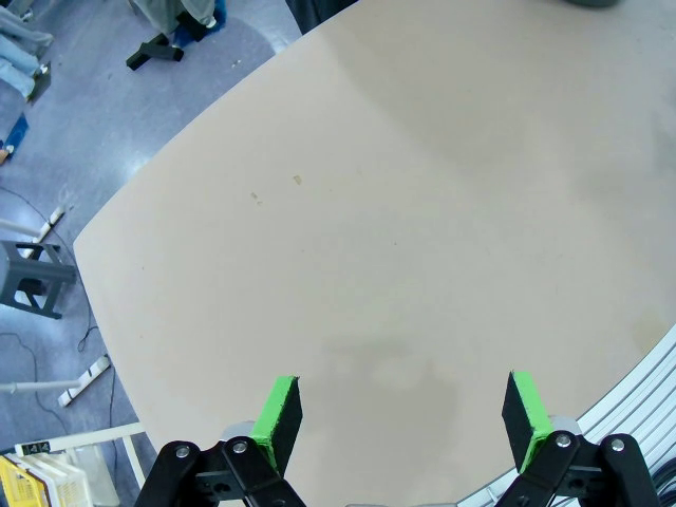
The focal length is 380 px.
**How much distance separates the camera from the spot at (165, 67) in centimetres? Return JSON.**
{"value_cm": 173.5}

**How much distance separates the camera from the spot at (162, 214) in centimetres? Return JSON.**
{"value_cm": 48.8}

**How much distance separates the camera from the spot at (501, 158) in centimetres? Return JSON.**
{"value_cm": 38.5}

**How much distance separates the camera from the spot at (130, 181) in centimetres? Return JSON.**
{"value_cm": 51.6}

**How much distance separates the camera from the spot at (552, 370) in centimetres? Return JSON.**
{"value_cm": 33.9}

